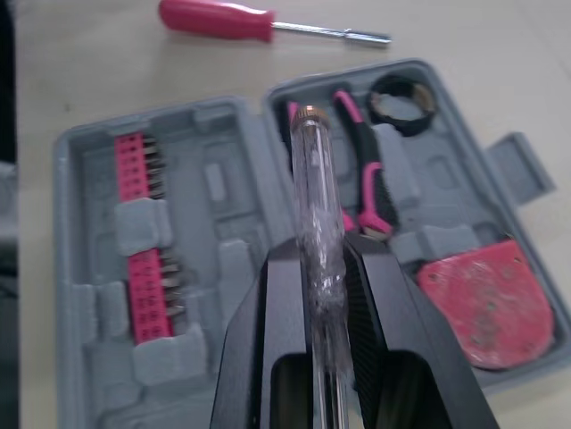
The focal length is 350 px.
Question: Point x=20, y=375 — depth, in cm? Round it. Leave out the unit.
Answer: 18

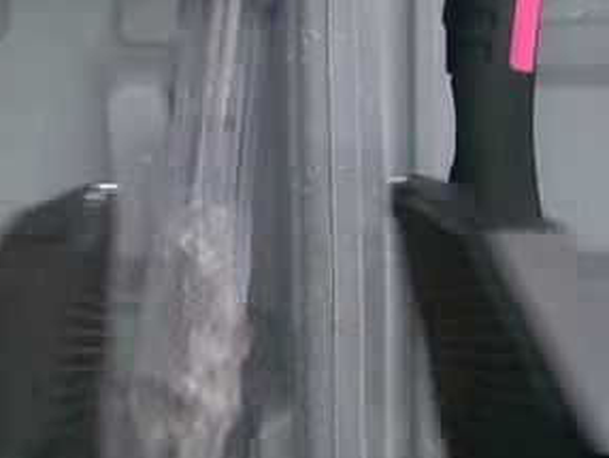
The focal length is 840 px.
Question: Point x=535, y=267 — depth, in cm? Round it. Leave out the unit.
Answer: 8

